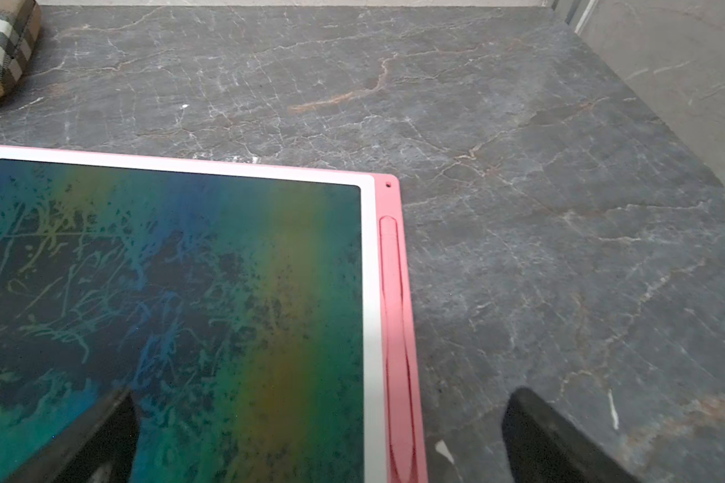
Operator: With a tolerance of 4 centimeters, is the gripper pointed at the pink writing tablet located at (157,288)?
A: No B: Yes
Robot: A
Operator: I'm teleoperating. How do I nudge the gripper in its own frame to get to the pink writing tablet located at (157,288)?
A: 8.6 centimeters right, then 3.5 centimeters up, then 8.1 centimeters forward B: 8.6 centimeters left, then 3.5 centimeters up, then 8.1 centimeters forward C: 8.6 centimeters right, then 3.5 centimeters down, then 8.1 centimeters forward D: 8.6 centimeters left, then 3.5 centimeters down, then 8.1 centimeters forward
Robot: D
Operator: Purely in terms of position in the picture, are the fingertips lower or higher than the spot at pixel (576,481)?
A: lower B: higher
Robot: B
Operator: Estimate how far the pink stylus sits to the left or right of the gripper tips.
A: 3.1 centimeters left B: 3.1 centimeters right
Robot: B
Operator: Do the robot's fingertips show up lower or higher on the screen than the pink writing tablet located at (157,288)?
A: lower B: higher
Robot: A
